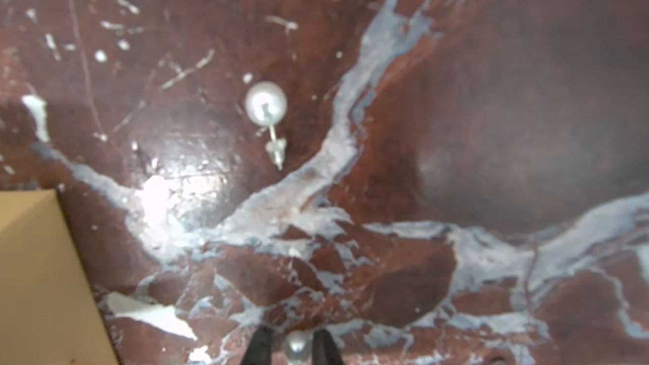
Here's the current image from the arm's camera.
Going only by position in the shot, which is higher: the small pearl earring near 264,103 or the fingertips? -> the small pearl earring near 264,103
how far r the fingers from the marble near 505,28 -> 3.5 inches
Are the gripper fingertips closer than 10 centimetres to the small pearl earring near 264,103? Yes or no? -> yes
